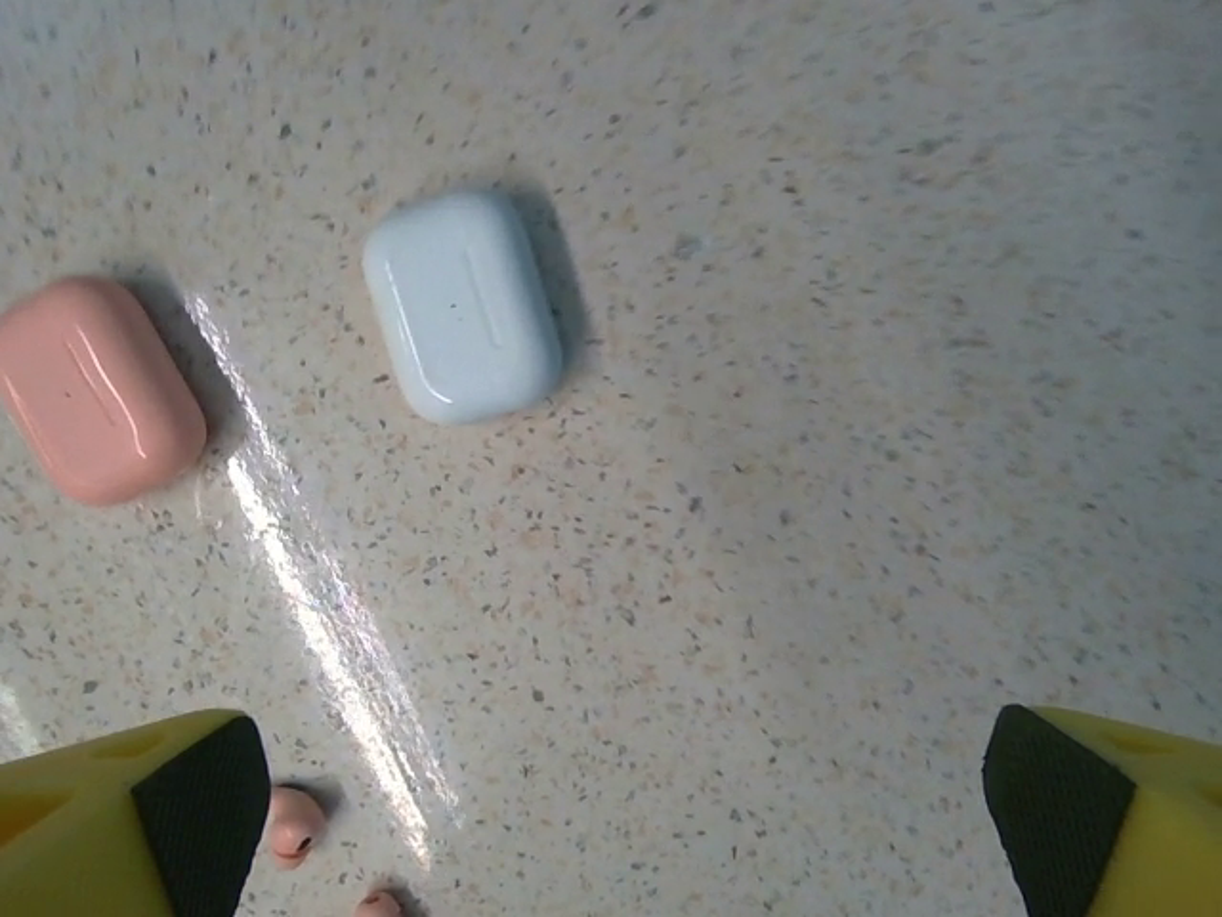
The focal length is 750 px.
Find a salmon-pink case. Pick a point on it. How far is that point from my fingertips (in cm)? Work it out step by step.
Where the fingertips would meet: pixel (624, 744), depth ≈ 9.3 cm
Salmon-pink case: pixel (98, 386), depth ≈ 19.5 cm
Forward = object depth − fingertip depth = 19.5 − 9.3 = 10.2 cm
Right of the fingertips ≈ -13.7 cm
Down from the fingertips ≈ -5.5 cm
Straight-line distance = √(forward² + right² + down²) = √(10.2² + (-13.7)² + (-5.5)²) = 17.9 cm
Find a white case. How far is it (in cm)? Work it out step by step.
Location: (464, 304)
Edges: (432, 200), (493, 417)
Apparent size = √((493 − 432)² + (417 − 200)²) = 225 px
Actual size ≈ 5.8 cm
Distance = focal length × actual size / apparent size = 750 × 5.8 / 225 = 19.3 cm
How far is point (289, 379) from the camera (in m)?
0.214
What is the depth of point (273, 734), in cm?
22.7
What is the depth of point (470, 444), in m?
0.216
